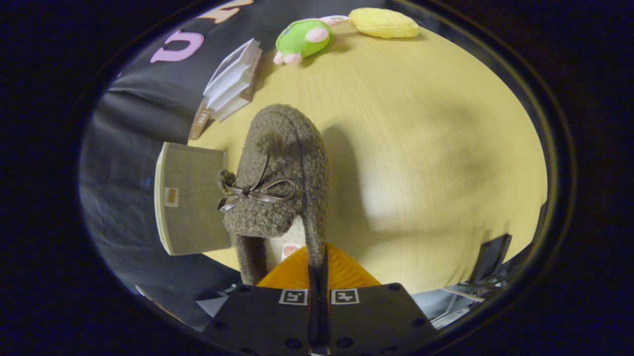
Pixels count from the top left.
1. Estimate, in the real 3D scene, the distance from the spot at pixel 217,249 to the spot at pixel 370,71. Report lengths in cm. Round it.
51
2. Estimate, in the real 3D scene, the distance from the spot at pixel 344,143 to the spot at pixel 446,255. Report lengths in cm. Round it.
23
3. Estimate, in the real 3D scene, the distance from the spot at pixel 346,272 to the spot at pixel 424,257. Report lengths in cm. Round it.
14
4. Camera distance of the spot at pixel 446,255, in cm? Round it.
14
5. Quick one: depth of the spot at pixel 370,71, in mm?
201
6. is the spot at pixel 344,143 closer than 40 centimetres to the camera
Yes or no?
yes
